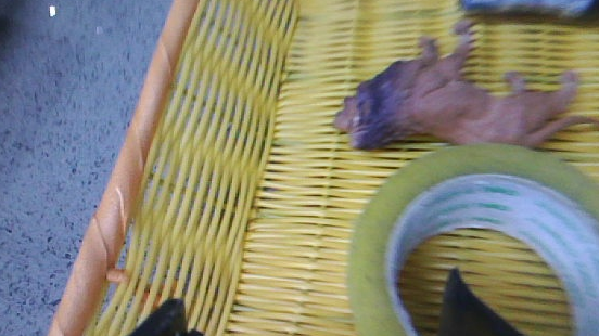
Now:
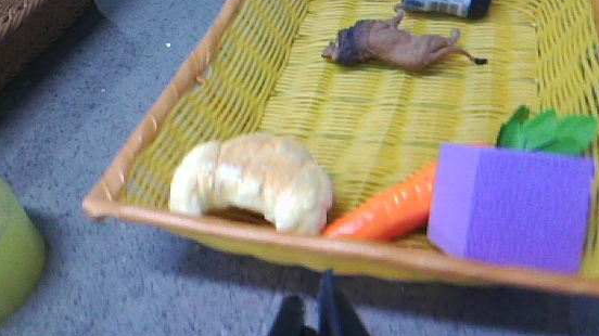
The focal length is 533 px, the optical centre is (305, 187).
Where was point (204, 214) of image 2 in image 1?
out of view
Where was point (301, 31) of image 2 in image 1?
[290, 65]
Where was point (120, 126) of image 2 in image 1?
[23, 287]
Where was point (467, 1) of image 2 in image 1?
[583, 3]
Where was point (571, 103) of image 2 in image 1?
out of view
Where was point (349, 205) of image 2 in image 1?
out of view
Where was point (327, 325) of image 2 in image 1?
on the gripper
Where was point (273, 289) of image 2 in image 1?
out of view
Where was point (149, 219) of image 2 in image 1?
out of view
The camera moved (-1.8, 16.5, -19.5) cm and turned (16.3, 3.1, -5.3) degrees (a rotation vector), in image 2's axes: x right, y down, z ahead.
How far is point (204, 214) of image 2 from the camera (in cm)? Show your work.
In image 1: out of view, so can't triangulate
Estimated depth: about 31.7 cm
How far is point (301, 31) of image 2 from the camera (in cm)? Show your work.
In image 1: (290, 65)
Lens distortion: small
Corrected for the turn = (290, 65) rotated by (-16.3, -3.1, 5.3) degrees = (266, 216)
Shift in y = 216 - 31 = 185 px
Pixels from centre = 216 - 187 = 29 px
Depth = (focal length * move down - pixels from centre * move ahead) / shift = (533 * 16.5 - 29 * (-19.5)) / 185 = (8794.5 - (-565.5)) / 185 = 9360 / 185 = 50.6 cm
